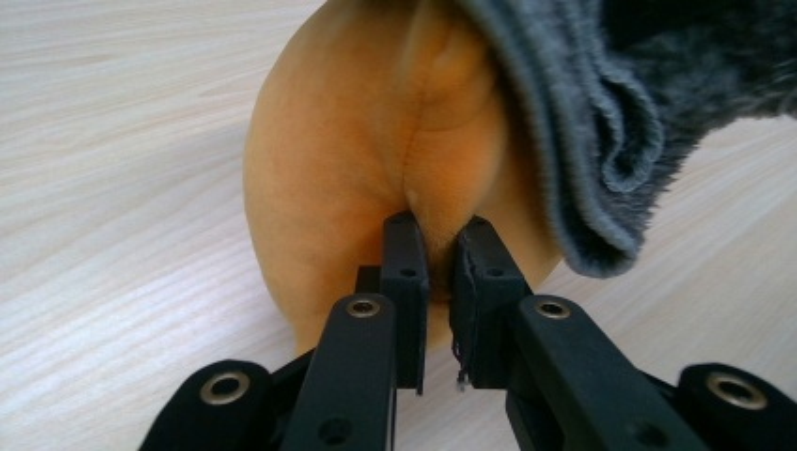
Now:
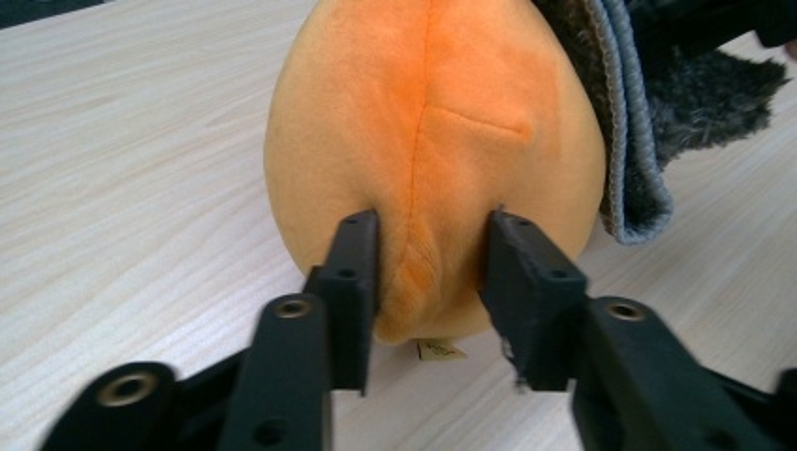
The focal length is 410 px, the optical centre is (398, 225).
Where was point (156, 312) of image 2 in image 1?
[132, 264]
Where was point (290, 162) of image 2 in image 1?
[277, 133]
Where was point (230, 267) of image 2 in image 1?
[208, 231]
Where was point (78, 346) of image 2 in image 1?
[51, 287]
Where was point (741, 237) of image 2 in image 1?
[683, 259]
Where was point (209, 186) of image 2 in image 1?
[196, 153]
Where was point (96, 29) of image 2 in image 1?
out of view
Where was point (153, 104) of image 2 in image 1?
[150, 68]
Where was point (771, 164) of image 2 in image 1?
[720, 197]
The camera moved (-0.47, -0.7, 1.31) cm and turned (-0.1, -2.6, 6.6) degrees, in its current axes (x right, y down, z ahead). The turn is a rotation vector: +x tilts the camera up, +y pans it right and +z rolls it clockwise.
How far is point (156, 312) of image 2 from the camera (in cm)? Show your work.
Match in image 1: (132, 264)
Lens distortion: small
With the camera's turn undone = (132, 264) rotated by (0.1, 2.6, -6.6) degrees = (164, 291)
Disparity in y = 291 − 312 = -21 px
Pixels from centre = 291 − 225 = 66 px
Depth = (focal length × move down − pixels from centre × move ahead) ÷ disparity = (410 × (-0.7) − 66 × 1.31) ÷ (-21) = (-287 − 86.46) ÷ (-21) = -373.46 ÷ (-21) = 17.8 cm
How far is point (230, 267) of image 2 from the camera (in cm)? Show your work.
Match in image 1: (208, 231)
Lens distortion: small
With the camera's turn undone = (208, 231) rotated by (0.1, 2.6, -6.6) degrees = (232, 250)
Disparity in y = 250 − 267 = -17 px
Pixels from centre = 250 − 225 = 25 px
Depth = (focal length × move down − pixels from centre × move ahead) ÷ disparity = (410 × (-0.7) − 25 × 1.31) ÷ (-17) = (-287 − 32.75) ÷ (-17) = -319.75 ÷ (-17) = 18.8 cm
